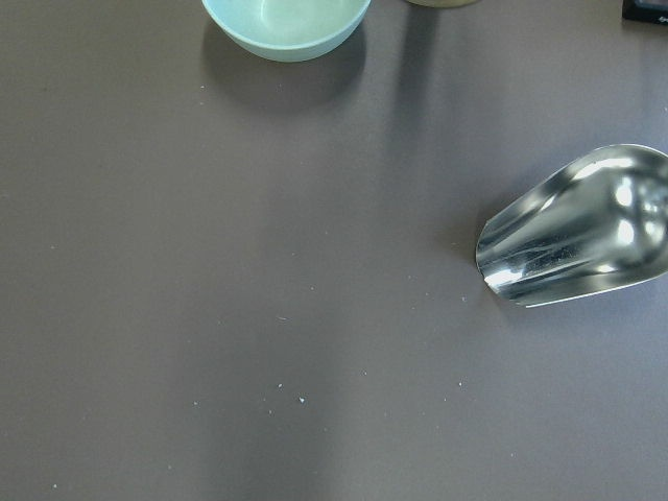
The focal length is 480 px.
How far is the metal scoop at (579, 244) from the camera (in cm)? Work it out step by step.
True span ≈ 9.6 cm
Edge pixels: (563, 168), (591, 294)
Span in pixels = √((591 - 563)² + (294 - 168)²) = 129 px
Distance from the camera = focal length × true span / span in pixels = 480 × 9.6 / 129 = 35.7 cm
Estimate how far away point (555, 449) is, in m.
0.35
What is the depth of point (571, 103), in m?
0.39
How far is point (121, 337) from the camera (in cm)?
36.8
